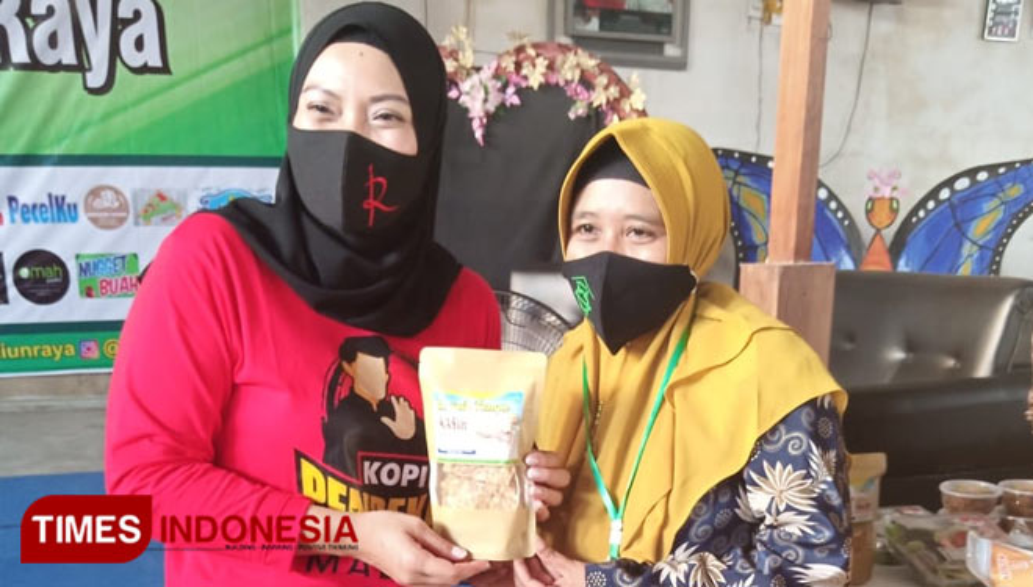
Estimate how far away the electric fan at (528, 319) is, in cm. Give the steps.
Opposite edges: (501, 325), (571, 325)
True span ≈ 26.9 cm
Apparent span = 571 − 501 = 70 px
Focal length ≈ 750 px
Depth = focal length × true span / apparent span = 750 × 26.9 / 70 = 288.2 cm
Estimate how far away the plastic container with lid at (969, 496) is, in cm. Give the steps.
Opposite edges: (939, 495), (1000, 495)
True span ≈ 11.5 cm
Apparent span = 1000 − 939 = 61 px
Depth = focal length × true span / apparent span = 750 × 11.5 / 61 = 141.4 cm
